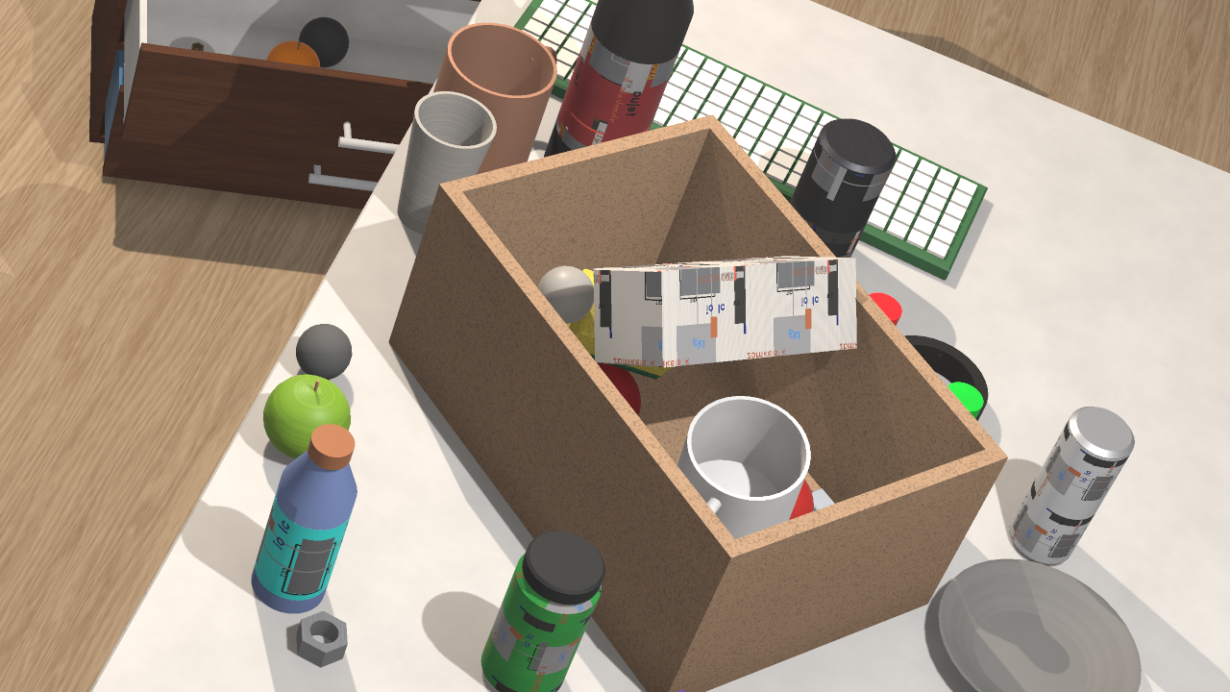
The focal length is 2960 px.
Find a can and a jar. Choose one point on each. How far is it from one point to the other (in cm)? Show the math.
Can: pixel (843, 182), depth ~ 241.5 cm
Jar: pixel (544, 614), depth ~ 200.8 cm
Gap across the image ~ 39.3 cm
Depth gap = 241.5 - 200.8 = 40.7 cm
Straight-line distance = sqrt(gap across the image**2 + depth gap**2) = sqrt(39.3**2 + 40.7**2) = 56.6 cm
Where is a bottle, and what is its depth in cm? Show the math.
Position in the image: (307, 524)
Opposite edges: (272, 507), (345, 529)
Size in pixels = sqrt((345 - 272)**2 + (529 - 507)**2) = 76 px
Physical size ~ 5.2 cm
Depth = focal length * physical size / size in pixels = 2960 * 5.2 / 76 = 202.5 cm
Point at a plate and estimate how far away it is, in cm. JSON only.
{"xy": [1035, 631], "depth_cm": 226.0}
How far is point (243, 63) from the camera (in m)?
3.128
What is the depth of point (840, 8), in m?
3.981
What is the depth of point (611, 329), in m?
2.107
